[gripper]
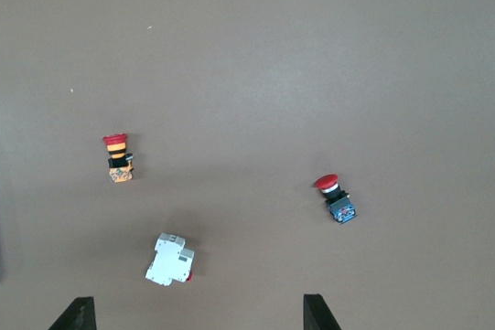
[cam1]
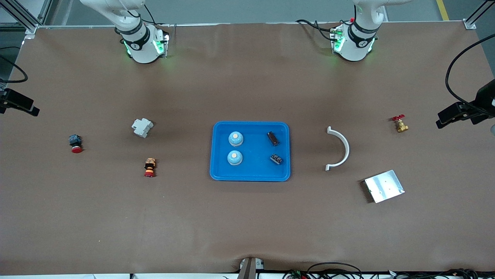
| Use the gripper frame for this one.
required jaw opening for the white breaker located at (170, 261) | 2.5 inches |
